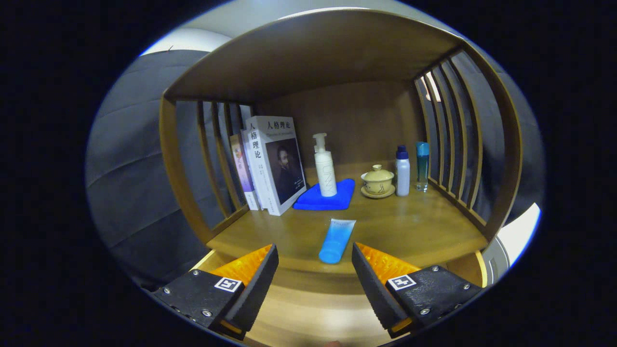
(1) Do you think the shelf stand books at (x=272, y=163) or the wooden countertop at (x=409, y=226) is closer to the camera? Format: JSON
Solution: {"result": "wooden countertop"}
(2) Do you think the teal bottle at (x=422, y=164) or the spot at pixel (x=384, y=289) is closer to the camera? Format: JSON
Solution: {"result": "spot at pixel (x=384, y=289)"}
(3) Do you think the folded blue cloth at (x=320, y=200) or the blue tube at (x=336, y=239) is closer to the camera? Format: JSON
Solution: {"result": "blue tube"}
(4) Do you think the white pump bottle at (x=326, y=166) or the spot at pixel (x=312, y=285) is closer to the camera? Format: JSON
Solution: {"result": "spot at pixel (x=312, y=285)"}
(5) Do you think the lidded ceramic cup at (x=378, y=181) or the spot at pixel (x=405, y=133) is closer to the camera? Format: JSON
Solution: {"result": "lidded ceramic cup at (x=378, y=181)"}
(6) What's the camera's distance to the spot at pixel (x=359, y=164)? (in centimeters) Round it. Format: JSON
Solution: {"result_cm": 45}
